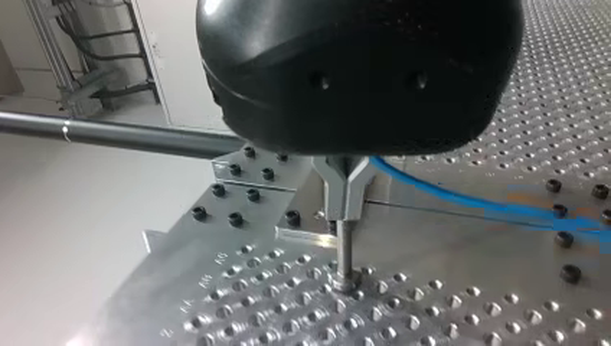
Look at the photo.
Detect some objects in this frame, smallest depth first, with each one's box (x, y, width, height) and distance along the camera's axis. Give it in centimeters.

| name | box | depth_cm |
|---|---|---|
| black socket head screw | [561, 264, 21, 20] | 24.7 |
| metal plate | [73, 186, 538, 160] | 25.8 |
| black socket head screw | [555, 231, 20, 17] | 26.8 |
| black socket head screw | [552, 205, 16, 13] | 29.2 |
| black socket head screw | [285, 210, 16, 18] | 29.6 |
| black socket head screw | [228, 212, 16, 16] | 30.6 |
| black socket head screw | [192, 206, 16, 15] | 31.5 |
| black socket head screw | [546, 179, 16, 14] | 31.6 |
| black socket head screw | [212, 183, 14, 15] | 33.7 |
| black socket head screw | [262, 167, 12, 15] | 35.0 |
| metal plate | [212, 148, 99, 44] | 35.8 |
| metal plate | [403, 0, 208, 196] | 40.6 |
| black pipe | [0, 112, 244, 47] | 47.7 |
| black pipe | [91, 82, 65, 16] | 211.2 |

